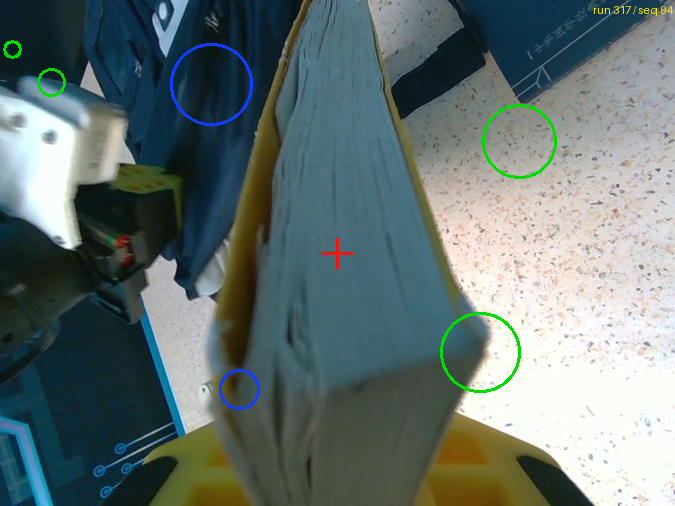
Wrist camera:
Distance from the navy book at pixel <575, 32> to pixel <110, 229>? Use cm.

approximately 25.5 centimeters

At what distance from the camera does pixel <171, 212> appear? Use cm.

approximately 28.0 centimeters

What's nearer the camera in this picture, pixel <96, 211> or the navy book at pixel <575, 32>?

the navy book at pixel <575, 32>

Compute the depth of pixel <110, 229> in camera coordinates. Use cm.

approximately 22.1 centimeters

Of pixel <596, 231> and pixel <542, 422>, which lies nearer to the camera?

pixel <596, 231>

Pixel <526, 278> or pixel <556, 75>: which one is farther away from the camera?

pixel <526, 278>

